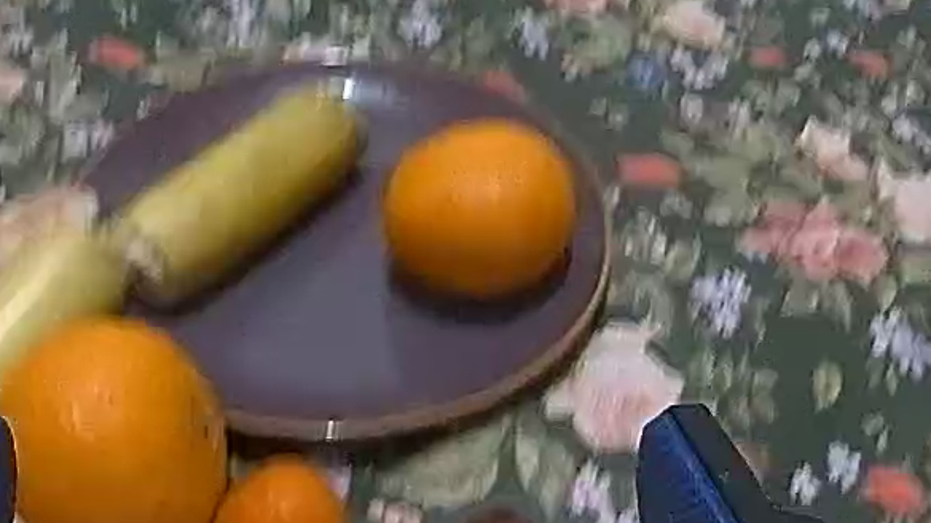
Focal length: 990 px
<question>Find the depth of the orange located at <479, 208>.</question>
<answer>The depth is 30.8 cm.</answer>
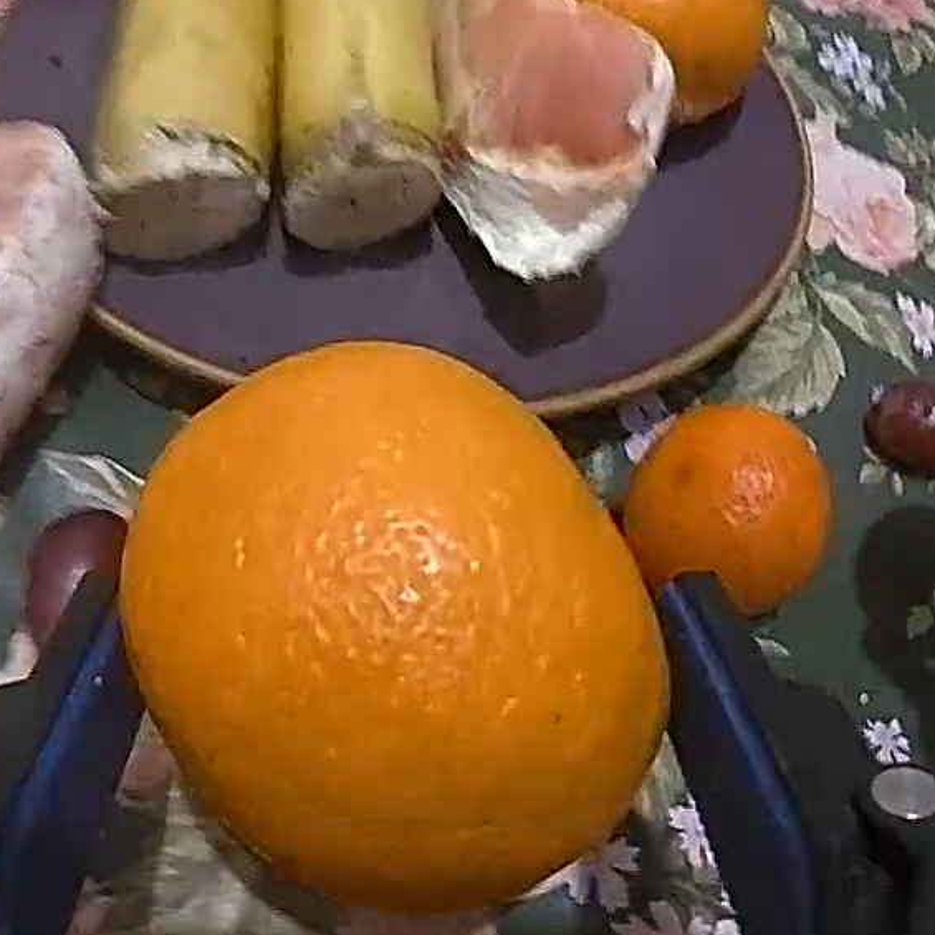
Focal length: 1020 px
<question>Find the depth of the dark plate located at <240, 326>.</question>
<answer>The depth is 19.0 cm.</answer>
